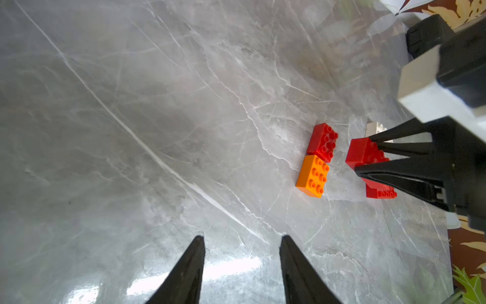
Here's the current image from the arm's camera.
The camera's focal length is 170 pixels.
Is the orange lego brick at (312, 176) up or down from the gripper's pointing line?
down

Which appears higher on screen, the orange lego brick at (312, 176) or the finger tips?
the orange lego brick at (312, 176)

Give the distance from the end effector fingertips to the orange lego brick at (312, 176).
about 6.8 in

